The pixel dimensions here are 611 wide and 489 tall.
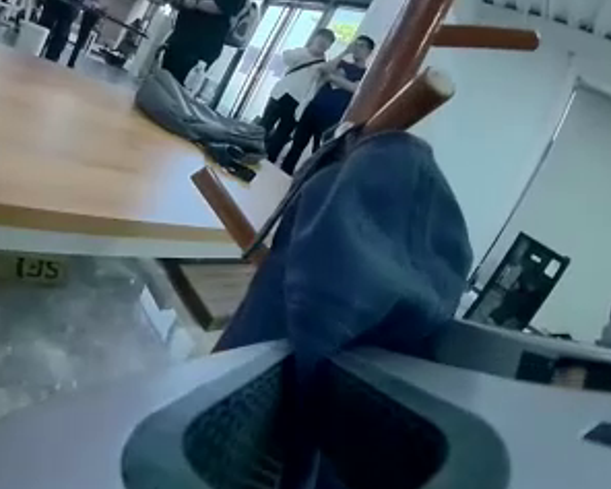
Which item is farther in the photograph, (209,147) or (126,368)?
(126,368)

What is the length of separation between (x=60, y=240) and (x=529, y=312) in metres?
2.334

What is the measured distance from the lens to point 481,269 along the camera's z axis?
2678 millimetres

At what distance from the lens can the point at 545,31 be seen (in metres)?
1.935

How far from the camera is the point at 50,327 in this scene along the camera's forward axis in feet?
3.088

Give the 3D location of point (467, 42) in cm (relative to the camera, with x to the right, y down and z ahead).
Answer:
(11.9, -14.1, 17.9)

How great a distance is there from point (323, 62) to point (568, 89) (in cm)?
227.1

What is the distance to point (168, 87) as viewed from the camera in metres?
0.809

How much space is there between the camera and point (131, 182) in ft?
1.300

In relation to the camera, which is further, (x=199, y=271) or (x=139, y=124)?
(x=199, y=271)

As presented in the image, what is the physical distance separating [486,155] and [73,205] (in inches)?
117.40

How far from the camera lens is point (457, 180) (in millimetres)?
2663

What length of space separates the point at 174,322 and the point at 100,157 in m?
1.064

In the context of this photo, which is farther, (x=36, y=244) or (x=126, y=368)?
(x=126, y=368)

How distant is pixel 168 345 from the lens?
3.950ft

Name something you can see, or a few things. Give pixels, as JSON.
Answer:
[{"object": "peg", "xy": [411, 93]}, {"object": "cap", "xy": [358, 242]}]

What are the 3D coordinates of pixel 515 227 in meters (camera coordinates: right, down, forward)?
(1.871, -0.088, 2.501)

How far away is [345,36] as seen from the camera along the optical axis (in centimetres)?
353.6
